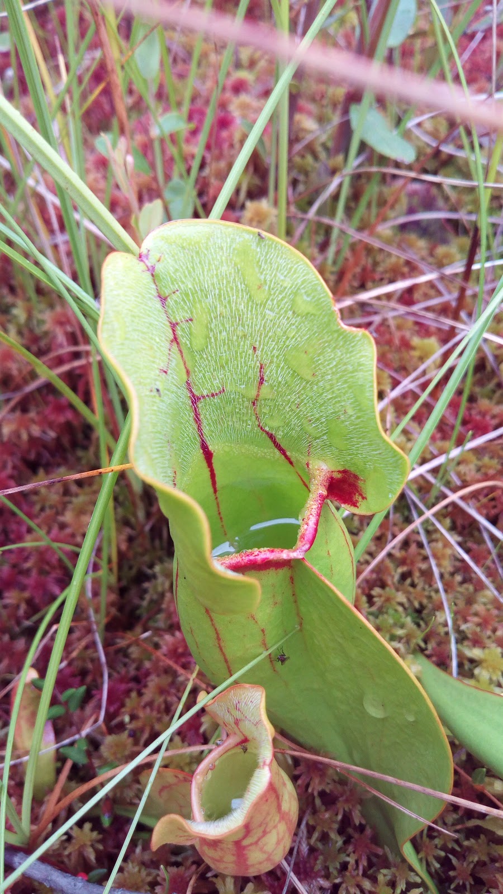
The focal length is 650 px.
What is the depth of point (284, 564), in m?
0.127
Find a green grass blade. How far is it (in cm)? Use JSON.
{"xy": [71, 612], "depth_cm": 15.5}
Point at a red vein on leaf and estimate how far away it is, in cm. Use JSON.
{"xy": [188, 384], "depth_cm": 12.9}
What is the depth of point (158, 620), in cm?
22.8
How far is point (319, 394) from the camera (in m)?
0.133
